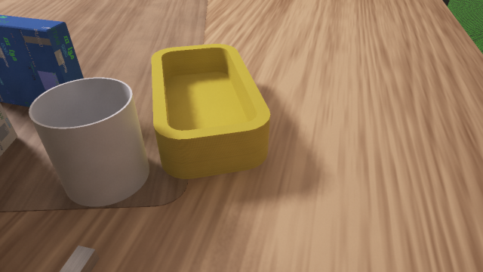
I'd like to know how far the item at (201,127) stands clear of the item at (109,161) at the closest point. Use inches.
0.3 inches
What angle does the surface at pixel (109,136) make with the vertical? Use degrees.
0 deg
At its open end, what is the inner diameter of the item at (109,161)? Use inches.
1.9 inches
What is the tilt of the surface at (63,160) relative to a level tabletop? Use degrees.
90 deg
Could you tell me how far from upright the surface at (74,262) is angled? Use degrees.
90 deg
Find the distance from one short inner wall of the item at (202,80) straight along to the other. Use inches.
4.6 inches
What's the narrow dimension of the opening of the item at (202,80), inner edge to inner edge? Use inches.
2.2 inches
